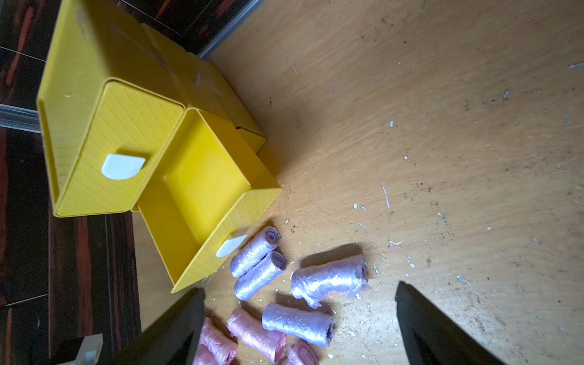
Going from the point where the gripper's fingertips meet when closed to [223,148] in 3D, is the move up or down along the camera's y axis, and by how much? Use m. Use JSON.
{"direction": "up", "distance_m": 0.084}

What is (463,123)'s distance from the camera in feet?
0.754

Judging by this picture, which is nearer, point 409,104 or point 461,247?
point 461,247

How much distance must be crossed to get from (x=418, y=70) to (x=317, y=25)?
17.5cm

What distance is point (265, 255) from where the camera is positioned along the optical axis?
33.4 cm

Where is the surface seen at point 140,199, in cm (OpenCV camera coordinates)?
(-24.7, 2.7, 32.4)

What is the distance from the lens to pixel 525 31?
0.208 meters

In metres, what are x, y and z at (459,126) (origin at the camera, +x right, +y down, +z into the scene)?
(0.186, -0.058, 0.232)

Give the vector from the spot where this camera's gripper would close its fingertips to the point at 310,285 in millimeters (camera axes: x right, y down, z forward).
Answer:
(19, 81, 182)

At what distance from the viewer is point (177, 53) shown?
0.327 meters

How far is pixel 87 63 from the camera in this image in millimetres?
205

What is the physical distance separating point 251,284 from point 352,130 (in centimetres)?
27.4

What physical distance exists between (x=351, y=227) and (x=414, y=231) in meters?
0.077

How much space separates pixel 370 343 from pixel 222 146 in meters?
0.299

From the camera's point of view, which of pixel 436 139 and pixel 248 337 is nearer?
pixel 436 139

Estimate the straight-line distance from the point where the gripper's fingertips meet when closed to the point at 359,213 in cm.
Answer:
20.7

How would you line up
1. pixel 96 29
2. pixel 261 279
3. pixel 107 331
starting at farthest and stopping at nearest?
pixel 107 331
pixel 261 279
pixel 96 29

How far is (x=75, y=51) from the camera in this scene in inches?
9.21

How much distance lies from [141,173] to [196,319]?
0.242 m

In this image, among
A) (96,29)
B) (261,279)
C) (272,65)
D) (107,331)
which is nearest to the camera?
(96,29)

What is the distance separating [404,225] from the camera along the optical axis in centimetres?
25.4

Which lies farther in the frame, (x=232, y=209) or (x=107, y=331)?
(x=107, y=331)

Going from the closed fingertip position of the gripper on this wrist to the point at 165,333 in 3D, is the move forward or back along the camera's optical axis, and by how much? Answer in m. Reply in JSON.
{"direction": "back", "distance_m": 0.020}

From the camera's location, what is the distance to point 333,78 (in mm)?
312

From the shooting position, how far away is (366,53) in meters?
0.288

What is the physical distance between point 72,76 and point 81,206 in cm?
14.5

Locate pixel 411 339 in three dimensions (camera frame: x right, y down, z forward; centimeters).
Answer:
(4.8, 6.2, 8.5)
